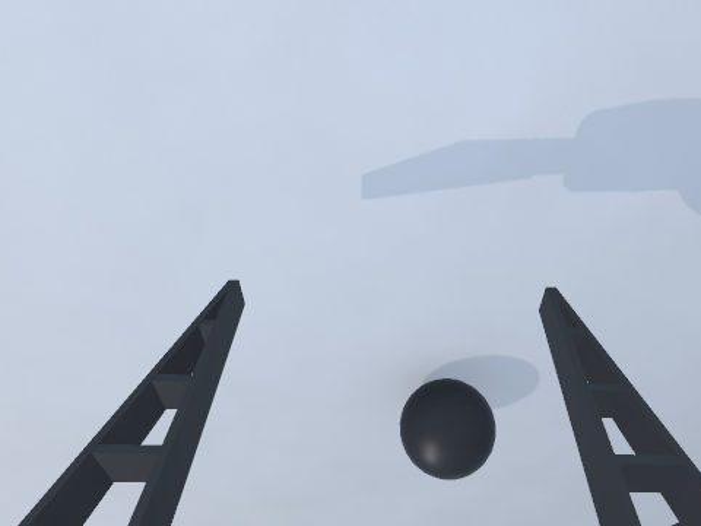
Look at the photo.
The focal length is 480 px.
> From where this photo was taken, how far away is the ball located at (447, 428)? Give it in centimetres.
I'd estimate 19.2 centimetres.
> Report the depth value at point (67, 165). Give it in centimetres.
I'd say 15.8 centimetres.
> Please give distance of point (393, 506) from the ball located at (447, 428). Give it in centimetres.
About 14.3 centimetres.
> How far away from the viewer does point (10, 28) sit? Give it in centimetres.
Around 13.3 centimetres.
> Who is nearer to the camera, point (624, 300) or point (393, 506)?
Closer: point (624, 300)
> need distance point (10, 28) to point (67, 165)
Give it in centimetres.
About 3.9 centimetres.
